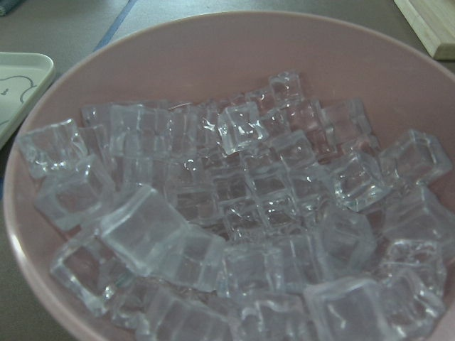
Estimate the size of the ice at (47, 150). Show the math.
Physical span ≈ 2.7 cm
Edge pixels: (25, 158), (82, 139)
Span in the image = √((82 − 25)² + (158 − 139)²) = 60 px
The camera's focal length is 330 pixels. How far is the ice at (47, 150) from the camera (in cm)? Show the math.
Depth = focal length × physical span / span in the image = 330 × 2.7 / 60 = 14.9 cm
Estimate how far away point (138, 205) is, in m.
0.130
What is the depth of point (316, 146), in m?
0.211
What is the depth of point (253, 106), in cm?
20.8
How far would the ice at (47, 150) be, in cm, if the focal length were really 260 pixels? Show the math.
Depth = focal length × physical span / span in the image = 260 × 2.7 / 60 = 11.7 cm
